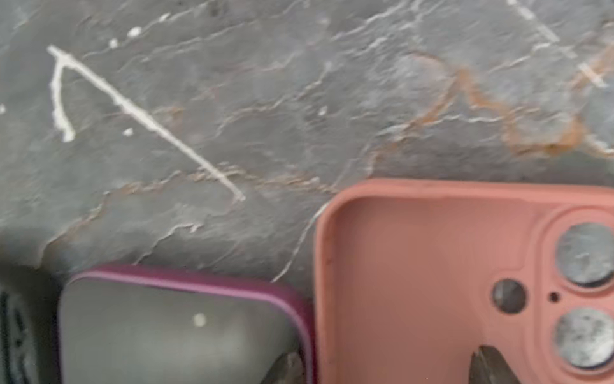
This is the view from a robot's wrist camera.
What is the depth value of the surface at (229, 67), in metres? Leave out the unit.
0.113
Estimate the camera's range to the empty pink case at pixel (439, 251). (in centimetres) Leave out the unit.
9.6
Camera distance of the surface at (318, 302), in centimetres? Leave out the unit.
10.4
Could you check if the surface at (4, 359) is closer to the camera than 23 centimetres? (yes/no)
Yes.
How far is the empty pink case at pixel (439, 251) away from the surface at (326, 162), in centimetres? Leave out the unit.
3.4
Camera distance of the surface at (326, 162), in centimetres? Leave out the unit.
10.7
